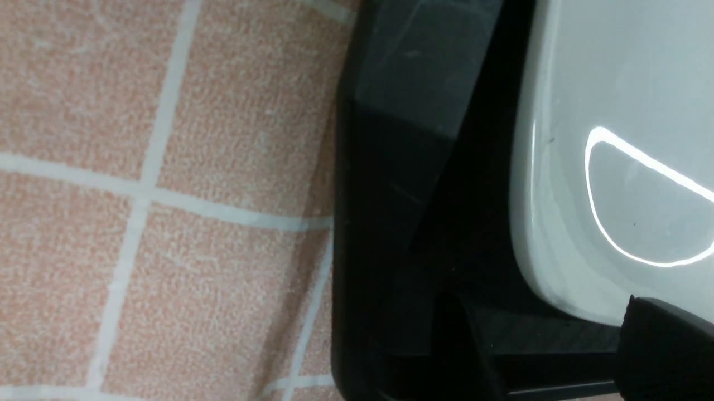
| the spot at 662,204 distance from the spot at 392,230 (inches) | 4.9 |
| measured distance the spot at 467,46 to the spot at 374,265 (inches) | 2.0 |
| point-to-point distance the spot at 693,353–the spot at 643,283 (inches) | 4.0 |
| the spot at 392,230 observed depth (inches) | 4.4 |
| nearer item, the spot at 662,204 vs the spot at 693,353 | spot at 693,353 |
